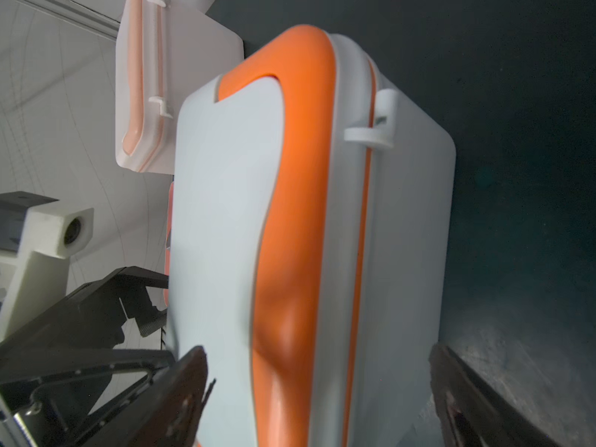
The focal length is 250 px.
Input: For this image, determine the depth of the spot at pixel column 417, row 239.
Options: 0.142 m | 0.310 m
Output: 0.142 m
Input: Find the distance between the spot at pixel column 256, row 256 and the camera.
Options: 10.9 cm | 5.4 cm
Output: 10.9 cm
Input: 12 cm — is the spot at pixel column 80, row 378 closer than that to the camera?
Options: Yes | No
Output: No
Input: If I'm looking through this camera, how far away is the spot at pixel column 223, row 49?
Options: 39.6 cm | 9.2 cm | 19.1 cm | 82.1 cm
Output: 39.6 cm
